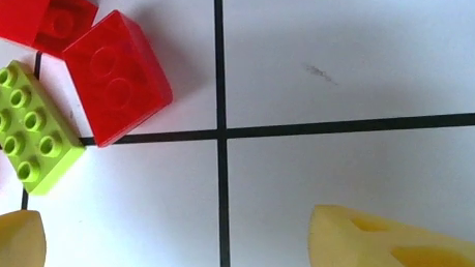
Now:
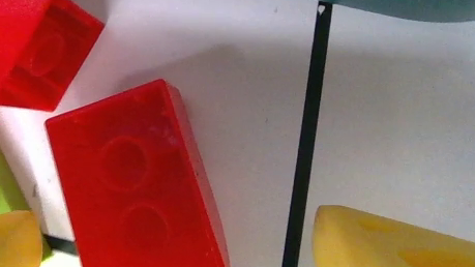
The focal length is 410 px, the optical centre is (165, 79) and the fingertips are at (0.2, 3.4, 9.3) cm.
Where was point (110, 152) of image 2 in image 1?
[96, 58]
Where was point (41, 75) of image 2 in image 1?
[62, 37]
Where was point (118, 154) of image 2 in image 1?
[101, 58]
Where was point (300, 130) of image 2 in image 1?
[214, 27]
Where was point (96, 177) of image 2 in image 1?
[91, 73]
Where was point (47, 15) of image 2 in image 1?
out of view
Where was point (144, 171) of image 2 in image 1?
[115, 61]
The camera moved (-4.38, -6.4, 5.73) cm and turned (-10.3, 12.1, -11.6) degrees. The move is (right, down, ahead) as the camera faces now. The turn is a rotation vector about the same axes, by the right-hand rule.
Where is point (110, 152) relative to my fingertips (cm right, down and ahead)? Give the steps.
In image 1: (96, 58)
Lens distortion: small
With the camera's turn undone = (96, 58) rotated by (10.3, -12.1, 11.6) degrees = (13, -45)
Parallax in y = -45 − 152 = -197 px
Pixels from centre = -45 − 79 = -124 px
Depth = (focal length × move down − pixels from centre × move ahead) / parallax = (410 × (-6.4) − (-124) × 5.73) / (-197) = (-2624 − (-710.52)) / (-197) = -1913.48 / (-197) = 9.7 cm
Right of the camera = (x − centre x) × depth / focal length = (110 − 165) × 9.7 / 410 = -1.3 cm
Down from the camera = (y − centre y) × depth / focal length = (152 − 79) × 9.7 / 410 = 1.7 cm
Offset = (right, down, depth) − fingertips = (-1.3, 1.7, 9.7) − (0.2, 3.4, 9.3) = (-1.5, -1.7, 0.4) cm
Between the fingers? maybe
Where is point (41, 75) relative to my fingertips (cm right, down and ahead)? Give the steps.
In image 1: (62, 37)
Lens distortion: small
With the camera's turn undone = (62, 37) rotated by (10.3, -12.1, 11.6) degrees = (-23, -78)
Parallax in y = -78 − 75 = -153 px
Pixels from centre = -78 − 79 = -157 px
Depth = (focal length × move down − pixels from centre × move ahead) / parallax = (410 × (-6.4) − (-157) × 5.73) / (-153) = (-2624 − (-899.61)) / (-153) = -1724.39 / (-153) = 11.3 cm
Right of the camera = (x − centre x) × depth / focal length = (41 − 165) × 11.3 / 410 = -3.4 cm
Down from the camera = (y − centre y) × depth / focal length = (75 − 79) × 11.3 / 410 = -0.1 cm
Offset = (right, down, depth) − fingertips = (-3.4, -0.1, 11.3) − (0.2, 3.4, 9.3) = (-3.6, -3.5, 2.0) cm
Between the fingers? no
